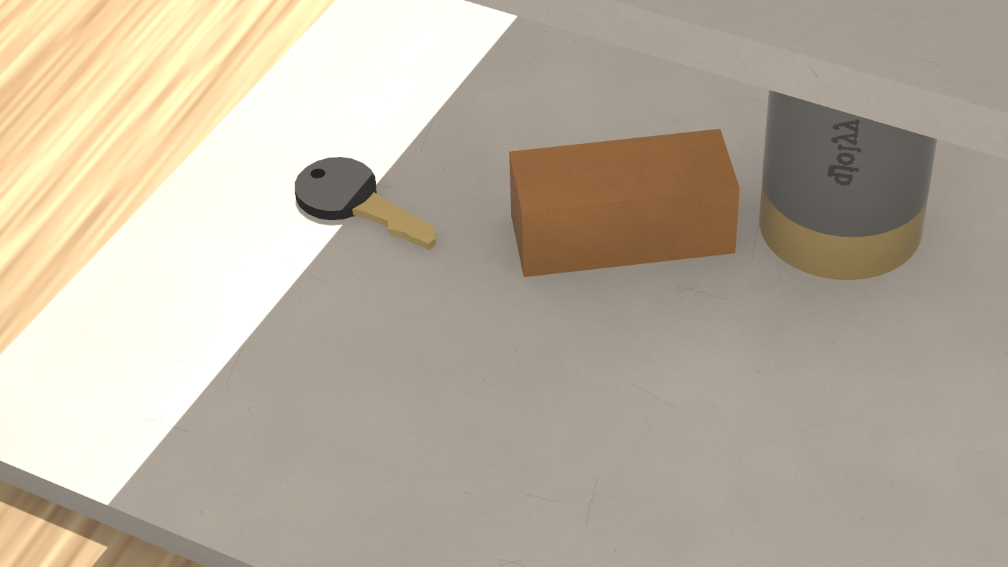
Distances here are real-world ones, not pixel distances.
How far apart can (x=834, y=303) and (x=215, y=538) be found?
0.165 m

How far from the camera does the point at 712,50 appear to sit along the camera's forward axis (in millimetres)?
308

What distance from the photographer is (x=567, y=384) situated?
1.666ft

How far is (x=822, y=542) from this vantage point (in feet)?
1.545

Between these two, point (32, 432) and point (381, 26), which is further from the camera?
point (381, 26)

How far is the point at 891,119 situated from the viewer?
30.1cm

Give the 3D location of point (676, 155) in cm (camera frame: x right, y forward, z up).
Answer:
(4.4, 53.3, 3.3)

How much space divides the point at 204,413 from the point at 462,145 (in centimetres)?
11.5

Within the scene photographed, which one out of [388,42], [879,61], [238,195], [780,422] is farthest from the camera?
[388,42]

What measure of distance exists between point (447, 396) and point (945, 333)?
12.4 cm

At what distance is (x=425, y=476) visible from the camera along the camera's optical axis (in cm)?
48.8

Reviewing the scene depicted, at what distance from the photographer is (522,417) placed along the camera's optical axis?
0.501 meters

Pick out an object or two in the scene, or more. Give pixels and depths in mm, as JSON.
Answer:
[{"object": "key", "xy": [356, 197], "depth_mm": 554}]

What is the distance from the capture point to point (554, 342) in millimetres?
518

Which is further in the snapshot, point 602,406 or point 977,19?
point 602,406

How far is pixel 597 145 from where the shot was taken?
0.537 metres

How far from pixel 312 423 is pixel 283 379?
0.017 m

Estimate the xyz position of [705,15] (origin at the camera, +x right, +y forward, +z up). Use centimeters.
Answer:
(3.0, 30.8, 3.9)
